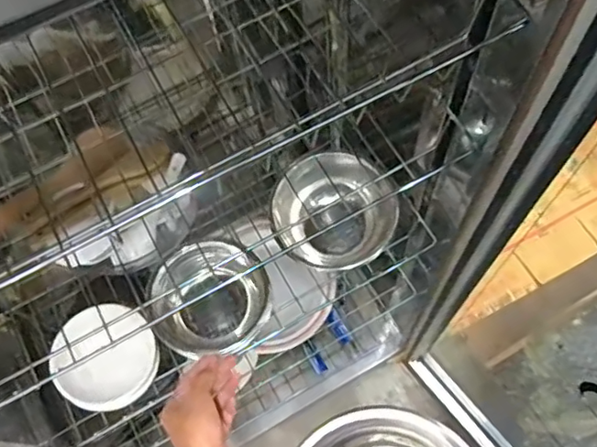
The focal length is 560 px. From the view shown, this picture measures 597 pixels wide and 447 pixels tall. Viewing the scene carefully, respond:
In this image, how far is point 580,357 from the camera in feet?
4.625

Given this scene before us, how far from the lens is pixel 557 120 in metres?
0.396

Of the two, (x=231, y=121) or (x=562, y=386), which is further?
(x=562, y=386)

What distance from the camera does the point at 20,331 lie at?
3.300ft

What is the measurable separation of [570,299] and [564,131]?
47.34 inches

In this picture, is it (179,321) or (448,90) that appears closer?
(448,90)

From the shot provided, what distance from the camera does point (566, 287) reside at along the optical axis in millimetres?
1470

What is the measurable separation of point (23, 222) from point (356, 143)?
724 mm

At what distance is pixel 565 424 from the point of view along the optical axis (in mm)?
1308

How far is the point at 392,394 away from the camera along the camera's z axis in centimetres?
141.2

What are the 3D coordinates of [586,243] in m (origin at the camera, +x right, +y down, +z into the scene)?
(0.791, 0.054, 1.517)

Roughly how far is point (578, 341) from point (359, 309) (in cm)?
60.9

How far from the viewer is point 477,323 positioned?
1443 mm

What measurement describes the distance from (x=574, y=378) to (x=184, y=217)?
111.3 cm

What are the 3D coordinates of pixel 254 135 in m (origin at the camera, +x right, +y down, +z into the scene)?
(-0.079, -0.159, 1.001)

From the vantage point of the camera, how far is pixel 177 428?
22.45 inches

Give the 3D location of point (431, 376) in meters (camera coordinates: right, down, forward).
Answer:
(0.301, 0.346, 1.258)

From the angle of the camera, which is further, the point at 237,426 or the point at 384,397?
the point at 384,397

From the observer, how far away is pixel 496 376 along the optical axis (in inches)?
54.86

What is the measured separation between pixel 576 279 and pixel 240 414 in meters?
0.946

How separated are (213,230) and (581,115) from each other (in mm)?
525

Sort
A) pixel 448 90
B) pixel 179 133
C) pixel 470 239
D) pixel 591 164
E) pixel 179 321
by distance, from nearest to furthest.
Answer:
pixel 448 90, pixel 470 239, pixel 179 321, pixel 179 133, pixel 591 164

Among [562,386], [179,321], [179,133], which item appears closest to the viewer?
[179,321]
